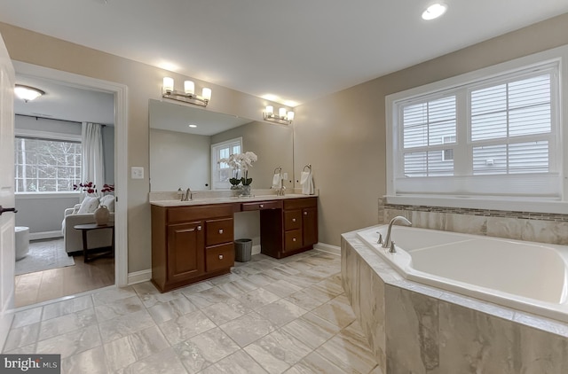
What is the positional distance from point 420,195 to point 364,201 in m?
0.66

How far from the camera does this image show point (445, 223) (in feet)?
7.70

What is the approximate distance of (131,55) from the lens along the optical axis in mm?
2354

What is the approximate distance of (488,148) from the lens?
2.20 metres

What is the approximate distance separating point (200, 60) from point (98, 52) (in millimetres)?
926

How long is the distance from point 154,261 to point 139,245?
0.81 feet

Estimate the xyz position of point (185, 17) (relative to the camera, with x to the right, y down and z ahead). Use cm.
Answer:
(-77, -132, 183)

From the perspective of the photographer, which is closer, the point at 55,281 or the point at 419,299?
the point at 419,299

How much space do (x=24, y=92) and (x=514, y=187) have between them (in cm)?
568

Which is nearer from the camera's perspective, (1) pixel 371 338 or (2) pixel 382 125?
(1) pixel 371 338

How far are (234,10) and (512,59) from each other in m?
2.37

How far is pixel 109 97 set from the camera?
3.51 m

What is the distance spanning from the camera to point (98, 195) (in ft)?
16.0

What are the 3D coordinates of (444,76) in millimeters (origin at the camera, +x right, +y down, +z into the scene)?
(1638, -1130, 2400)

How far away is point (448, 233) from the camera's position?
2.17 metres

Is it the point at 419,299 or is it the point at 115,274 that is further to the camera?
the point at 115,274

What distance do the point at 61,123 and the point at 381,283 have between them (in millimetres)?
6410

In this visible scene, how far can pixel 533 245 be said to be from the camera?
1.73 meters

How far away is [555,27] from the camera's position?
1.86 meters

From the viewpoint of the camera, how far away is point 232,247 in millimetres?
2652

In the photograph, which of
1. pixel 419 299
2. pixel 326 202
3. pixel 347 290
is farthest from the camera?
pixel 326 202

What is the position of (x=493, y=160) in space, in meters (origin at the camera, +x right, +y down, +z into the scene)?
(1.95, -0.24, 2.19)

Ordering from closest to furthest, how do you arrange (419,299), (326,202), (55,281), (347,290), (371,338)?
(419,299)
(371,338)
(347,290)
(55,281)
(326,202)
